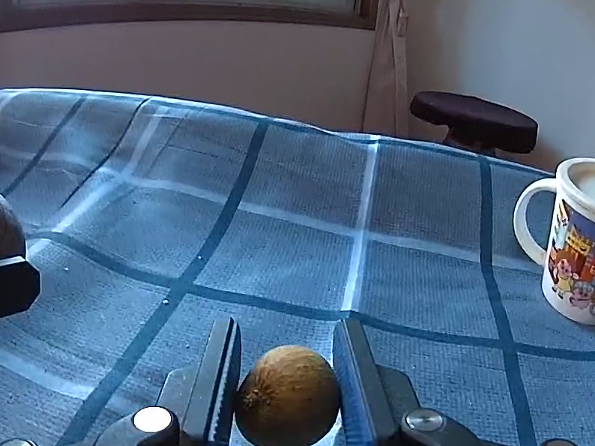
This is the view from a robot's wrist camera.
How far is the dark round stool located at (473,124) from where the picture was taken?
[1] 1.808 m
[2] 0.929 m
1
